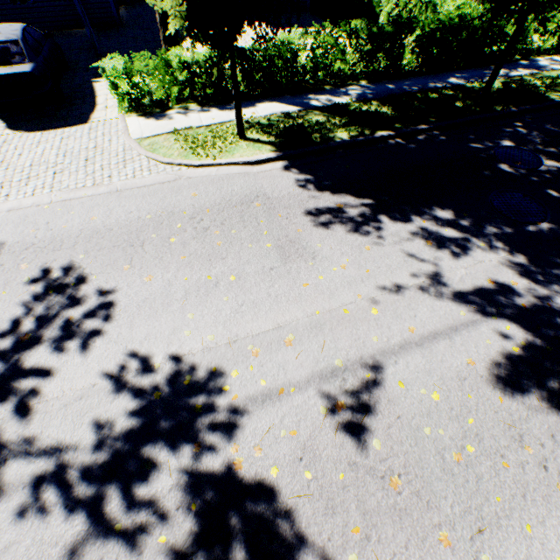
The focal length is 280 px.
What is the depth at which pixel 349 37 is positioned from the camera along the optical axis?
8641mm

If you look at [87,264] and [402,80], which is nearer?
[87,264]

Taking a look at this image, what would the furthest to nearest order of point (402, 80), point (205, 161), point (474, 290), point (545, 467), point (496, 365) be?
point (402, 80) → point (205, 161) → point (474, 290) → point (496, 365) → point (545, 467)

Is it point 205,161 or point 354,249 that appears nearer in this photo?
point 354,249

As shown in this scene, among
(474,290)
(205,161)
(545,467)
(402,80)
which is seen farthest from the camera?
(402,80)

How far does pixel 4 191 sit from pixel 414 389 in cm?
902

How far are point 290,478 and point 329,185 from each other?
18.4 ft

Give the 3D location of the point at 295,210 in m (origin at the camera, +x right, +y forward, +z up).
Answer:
(0.33, 5.97, 1.48)

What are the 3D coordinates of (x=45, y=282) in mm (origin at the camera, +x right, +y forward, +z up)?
(-4036, 4828, -38)

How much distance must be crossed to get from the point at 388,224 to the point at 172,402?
498 cm

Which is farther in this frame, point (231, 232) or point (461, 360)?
point (231, 232)

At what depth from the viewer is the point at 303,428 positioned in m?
3.55

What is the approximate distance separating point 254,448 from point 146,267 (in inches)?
137

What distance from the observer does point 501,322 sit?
442 centimetres

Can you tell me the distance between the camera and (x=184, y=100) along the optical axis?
9.04 meters

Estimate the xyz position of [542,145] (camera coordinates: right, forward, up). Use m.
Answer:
(7.04, 7.52, 3.61)

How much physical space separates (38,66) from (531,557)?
44.7 feet

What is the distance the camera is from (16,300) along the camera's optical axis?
461 cm

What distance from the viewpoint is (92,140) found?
24.5ft

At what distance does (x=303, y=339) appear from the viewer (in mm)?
4242

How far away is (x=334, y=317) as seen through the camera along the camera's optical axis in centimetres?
447

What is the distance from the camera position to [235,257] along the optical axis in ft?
17.0

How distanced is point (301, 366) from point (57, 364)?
3.49 meters
